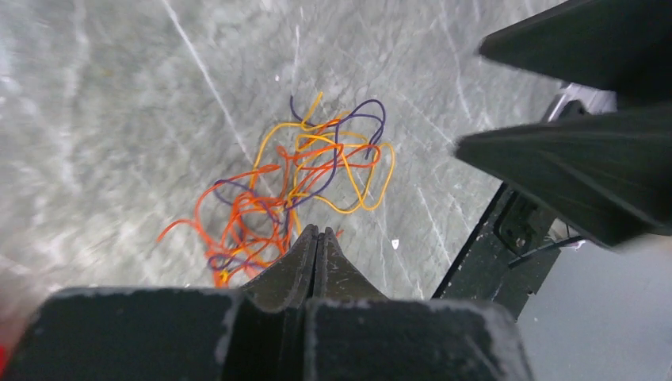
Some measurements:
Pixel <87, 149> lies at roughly 22.5 cm from the camera.
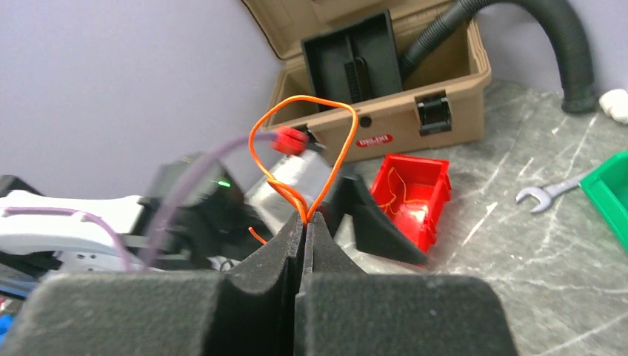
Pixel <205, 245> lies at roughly 30.2 cm from the camera.
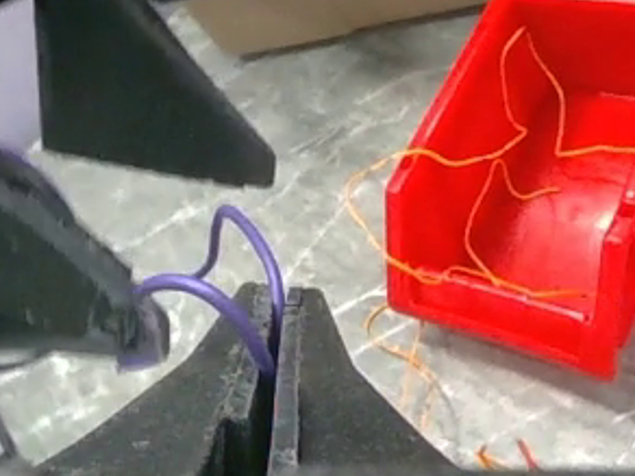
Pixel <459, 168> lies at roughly 48.8 cm from the camera.
